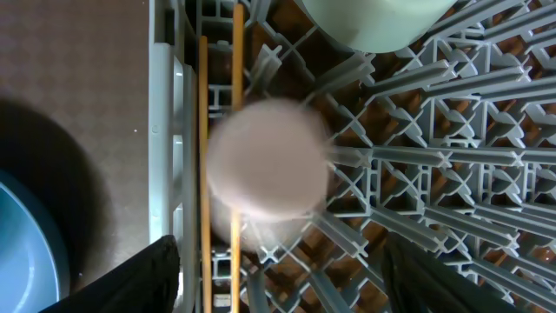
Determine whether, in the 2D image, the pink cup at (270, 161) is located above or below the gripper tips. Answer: Above.
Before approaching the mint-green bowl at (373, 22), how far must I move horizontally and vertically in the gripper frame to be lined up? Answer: Right: 2.3 inches, up: 2.9 inches.
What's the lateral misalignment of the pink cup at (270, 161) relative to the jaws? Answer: Left: 0.1 inches.
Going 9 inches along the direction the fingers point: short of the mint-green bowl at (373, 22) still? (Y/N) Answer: N.
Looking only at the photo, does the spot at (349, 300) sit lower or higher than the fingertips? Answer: Lower.
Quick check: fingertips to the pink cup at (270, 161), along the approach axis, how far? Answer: 1.9 inches.
